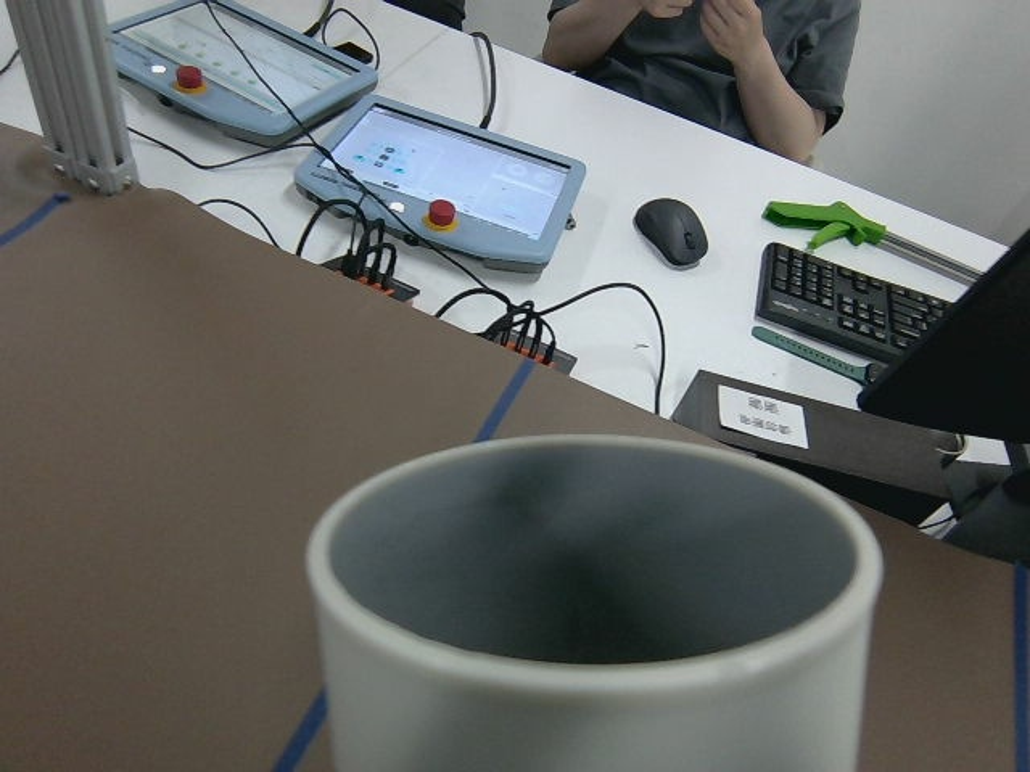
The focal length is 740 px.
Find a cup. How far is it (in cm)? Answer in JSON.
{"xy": [541, 603], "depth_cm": 15.8}
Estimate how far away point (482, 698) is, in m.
0.09
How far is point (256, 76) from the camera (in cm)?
91.6
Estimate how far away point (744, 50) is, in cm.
116.6
